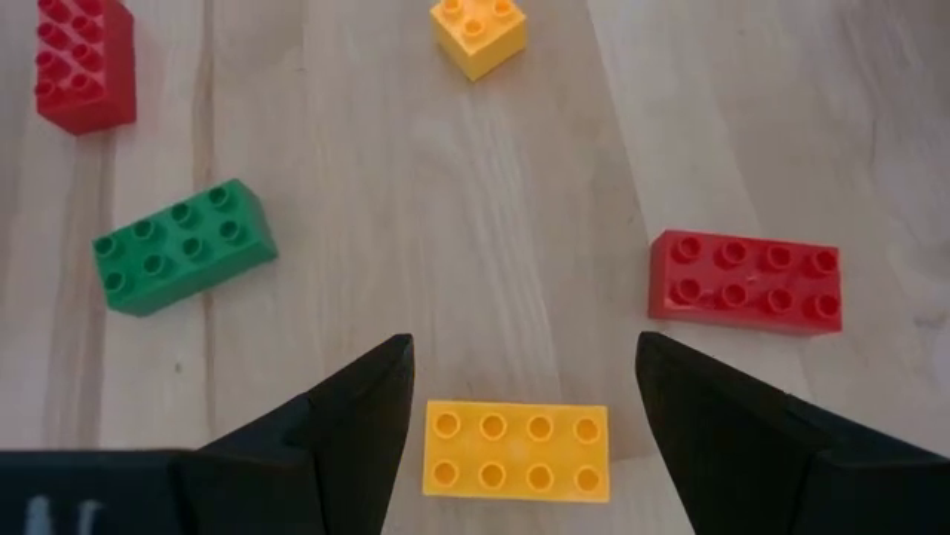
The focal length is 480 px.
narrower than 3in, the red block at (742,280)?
yes
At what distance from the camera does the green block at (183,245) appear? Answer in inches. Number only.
7.3
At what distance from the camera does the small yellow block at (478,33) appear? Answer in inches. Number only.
8.1
